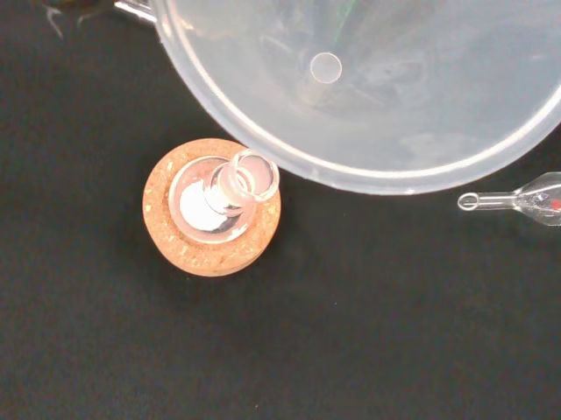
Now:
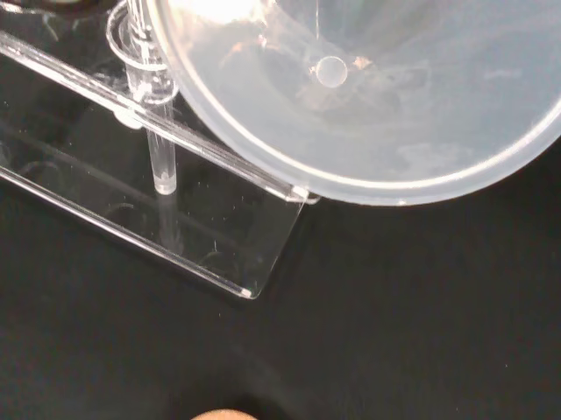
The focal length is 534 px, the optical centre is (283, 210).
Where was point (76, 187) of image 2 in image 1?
out of view
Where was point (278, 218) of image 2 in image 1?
out of view
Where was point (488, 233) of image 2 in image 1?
out of view
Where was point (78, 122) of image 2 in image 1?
out of view
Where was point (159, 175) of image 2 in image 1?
out of view
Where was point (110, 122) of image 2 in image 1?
out of view
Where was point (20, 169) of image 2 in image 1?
out of view
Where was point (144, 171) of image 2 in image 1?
out of view
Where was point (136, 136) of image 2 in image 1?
out of view
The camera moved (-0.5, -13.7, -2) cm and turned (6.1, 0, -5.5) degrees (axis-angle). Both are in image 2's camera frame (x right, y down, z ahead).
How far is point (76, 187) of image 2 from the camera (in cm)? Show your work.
Match in image 1: out of view, so can't triangulate
Estimated depth ≈ 39.2 cm
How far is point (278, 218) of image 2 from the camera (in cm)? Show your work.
Match in image 1: out of view, so can't triangulate
Estimated depth ≈ 41.1 cm
